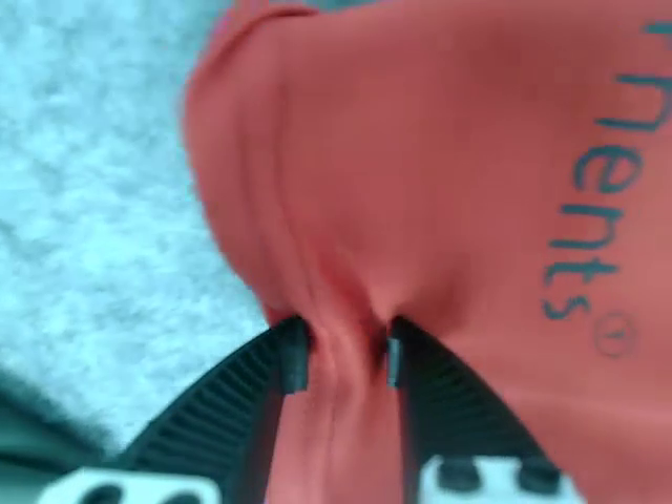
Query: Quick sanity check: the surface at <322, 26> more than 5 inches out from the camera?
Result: No
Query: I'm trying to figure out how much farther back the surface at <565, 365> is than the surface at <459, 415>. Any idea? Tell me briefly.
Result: 1.6 inches behind.
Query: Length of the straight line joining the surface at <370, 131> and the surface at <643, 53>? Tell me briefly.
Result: My estimate is 2.3 inches.
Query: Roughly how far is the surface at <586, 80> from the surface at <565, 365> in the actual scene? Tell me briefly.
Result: ~2.9 inches
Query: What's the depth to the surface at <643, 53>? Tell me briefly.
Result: The surface at <643, 53> sits about 3.8 inches away.
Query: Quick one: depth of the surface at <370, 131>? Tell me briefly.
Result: Around 4.1 inches.
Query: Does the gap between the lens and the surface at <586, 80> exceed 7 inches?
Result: No
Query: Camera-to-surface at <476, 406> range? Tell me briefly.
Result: Estimated at 3.6 inches.
